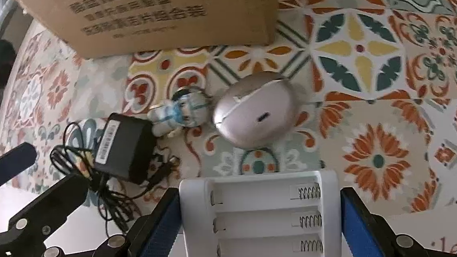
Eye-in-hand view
**Planning a pinch grasp on the silver mouse: how wide is it? Tell me briefly.**
Just about 60 millimetres.

**what is distance of the silver mouse to the camera
Tell me briefly.**
Estimated at 166 millimetres.

**how far the silver mouse at <257, 110> from the white battery holder at <268, 219>
Tell me briefly.**
Looks like 78 millimetres.

**How far away from the viewer does the white battery holder sit? Tell me briefly.**
Looks like 110 millimetres.

